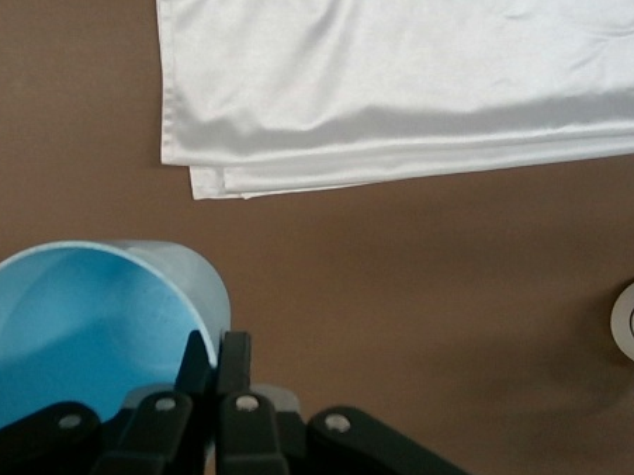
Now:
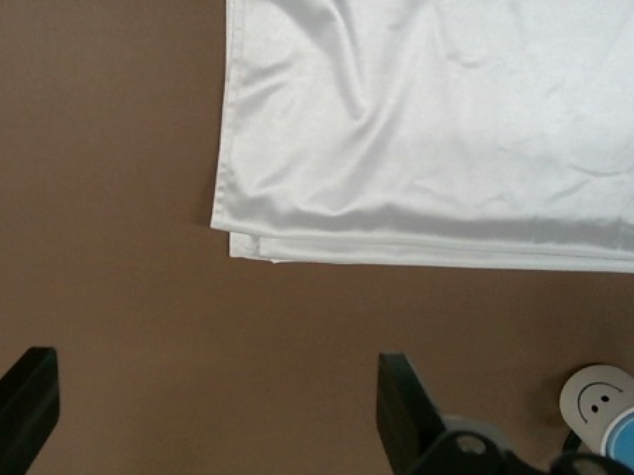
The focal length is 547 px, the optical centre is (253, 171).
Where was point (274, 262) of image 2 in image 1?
[246, 197]
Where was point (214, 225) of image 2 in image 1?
[165, 160]
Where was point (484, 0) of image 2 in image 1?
out of view
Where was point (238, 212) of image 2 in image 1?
[191, 141]
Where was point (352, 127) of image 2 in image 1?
[310, 22]
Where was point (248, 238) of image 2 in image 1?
[212, 173]
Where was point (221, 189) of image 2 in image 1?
[168, 117]
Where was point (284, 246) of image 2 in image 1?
[253, 175]
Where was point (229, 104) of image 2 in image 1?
[164, 18]
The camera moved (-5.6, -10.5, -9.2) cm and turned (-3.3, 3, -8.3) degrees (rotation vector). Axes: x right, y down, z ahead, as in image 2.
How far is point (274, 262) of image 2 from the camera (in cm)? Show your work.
Match in image 1: (246, 197)
Lens distortion: small
With the camera's turn undone = (246, 197) rotated by (3.3, -3, 8.3) degrees = (216, 162)
Disparity in y = 162 − 262 = -100 px
Pixels from centre = 162 − 171 = -9 px
Depth = (focal length × move down − pixels from centre × move ahead) / disparity = (547 × (-10.5) − (-9) × (-9.2)) / (-100) = (-5743.5 − 82.8) / (-100) = -5826.3 / (-100) = 58.3 cm
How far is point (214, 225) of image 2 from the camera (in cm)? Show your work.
Match in image 1: (165, 160)
Lens distortion: small
With the camera's turn undone = (165, 160) rotated by (3.3, -3, 8.3) degrees = (140, 113)
Disparity in y = 113 − 225 = -112 px
Pixels from centre = 113 − 171 = -58 px
Depth = (focal length × move down − pixels from centre × move ahead) / disparity = (547 × (-10.5) − (-58) × (-9.2)) / (-112) = (-5743.5 − 533.6) / (-112) = -6277.1 / (-112) = 56.0 cm
